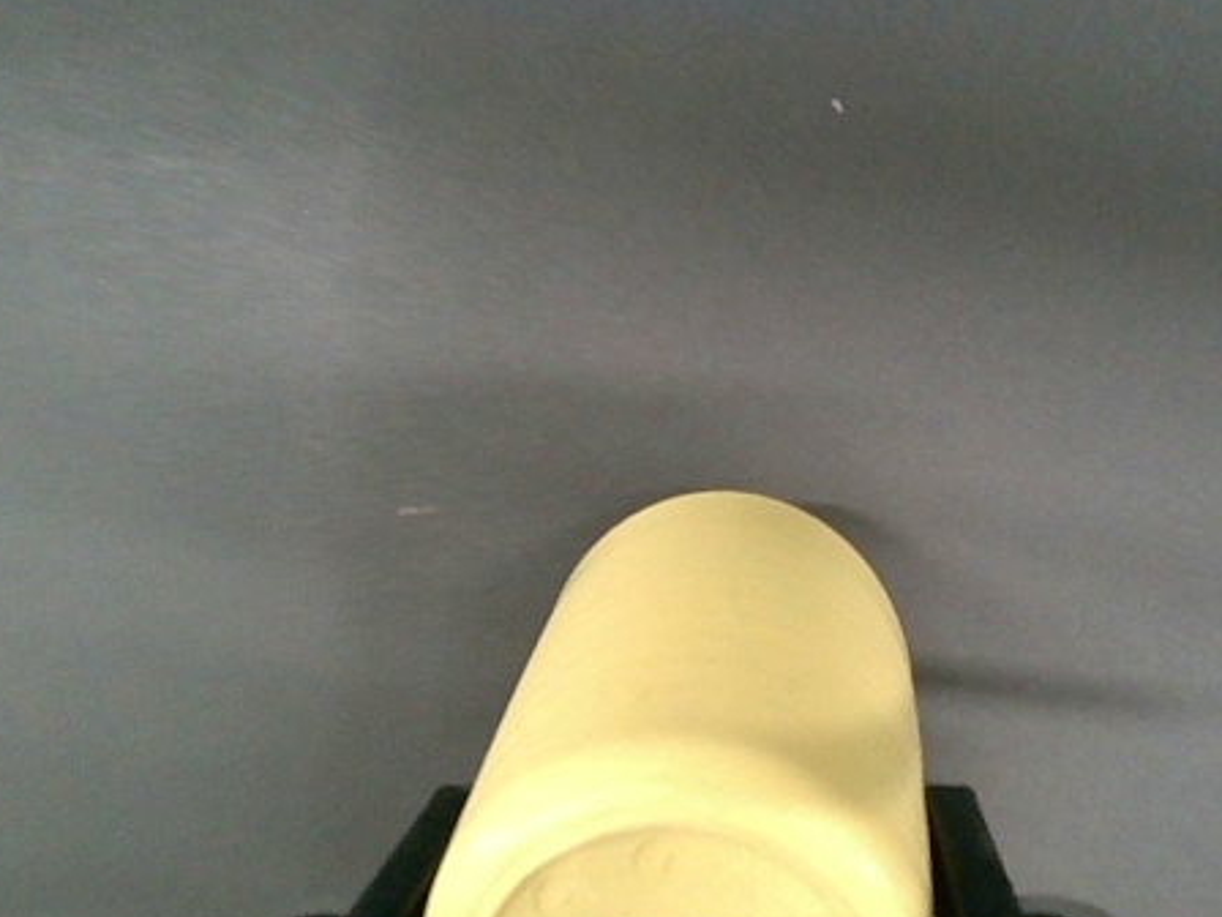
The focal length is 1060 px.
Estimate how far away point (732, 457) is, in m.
0.200
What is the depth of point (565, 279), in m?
0.197
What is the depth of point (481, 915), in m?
0.109
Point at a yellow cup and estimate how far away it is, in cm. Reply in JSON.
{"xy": [680, 915], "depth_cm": 10.7}
